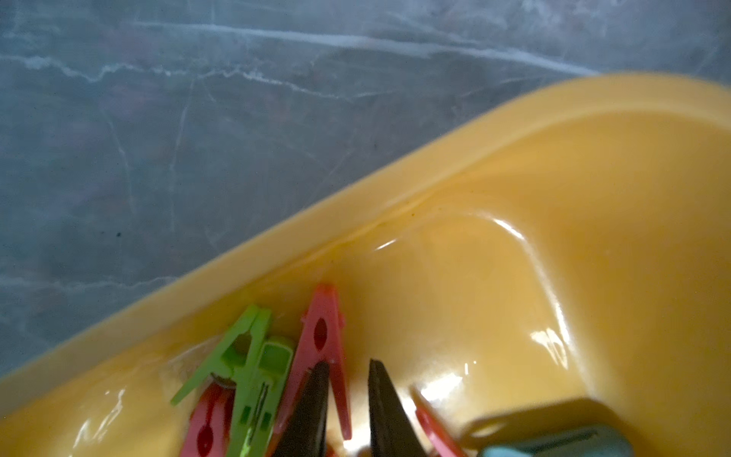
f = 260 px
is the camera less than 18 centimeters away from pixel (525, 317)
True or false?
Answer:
True.
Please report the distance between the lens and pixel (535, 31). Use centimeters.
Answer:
11 centimeters.
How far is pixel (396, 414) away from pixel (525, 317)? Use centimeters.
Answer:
7 centimeters.
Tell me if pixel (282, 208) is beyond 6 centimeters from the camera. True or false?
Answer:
True.
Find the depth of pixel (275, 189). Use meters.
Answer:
0.11 meters.
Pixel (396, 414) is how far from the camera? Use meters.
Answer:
0.07 meters.
